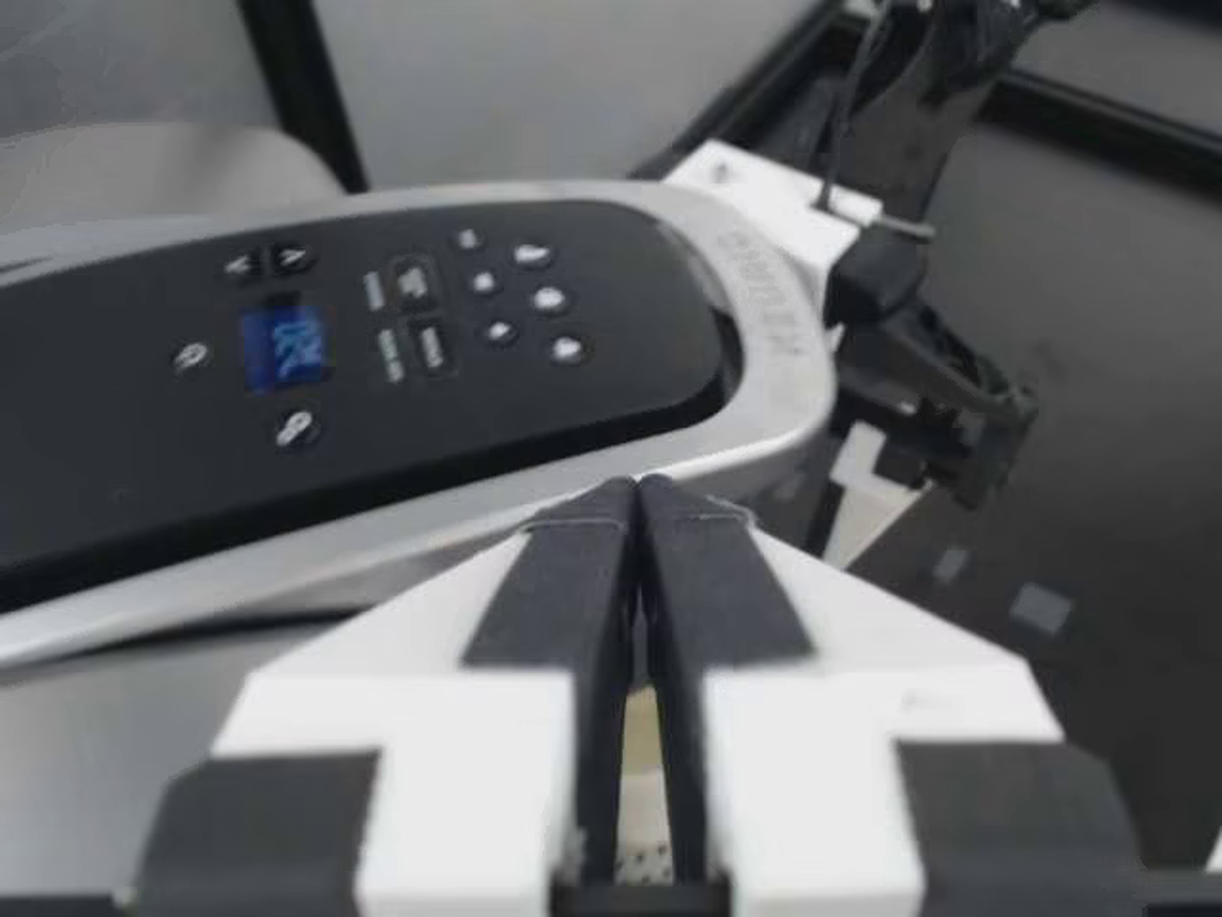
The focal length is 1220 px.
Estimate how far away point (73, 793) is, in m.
0.210
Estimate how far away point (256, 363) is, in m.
0.259
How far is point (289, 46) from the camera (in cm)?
45.2
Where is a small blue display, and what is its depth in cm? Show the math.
Location: (281, 333)
Opposite edges: (245, 348), (325, 342)
Size in pixels = sqrt((325 - 245)**2 + (348 - 342)**2) = 80 px
Actual size ~ 1.7 cm
Distance from the camera = focal length * actual size / size in pixels = 1220 * 1.7 / 80 = 25.9 cm
